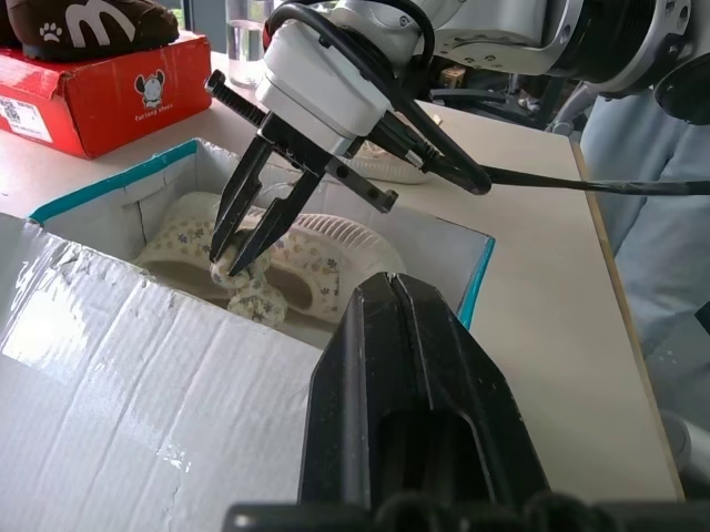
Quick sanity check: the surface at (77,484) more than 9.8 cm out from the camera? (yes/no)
Yes
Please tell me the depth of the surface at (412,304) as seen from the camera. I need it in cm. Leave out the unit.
7.5
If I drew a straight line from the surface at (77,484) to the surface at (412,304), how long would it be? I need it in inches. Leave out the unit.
5.4
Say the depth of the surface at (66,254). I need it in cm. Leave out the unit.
17.2
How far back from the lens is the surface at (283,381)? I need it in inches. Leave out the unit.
5.6
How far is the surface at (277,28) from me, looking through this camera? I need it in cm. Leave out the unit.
16.1
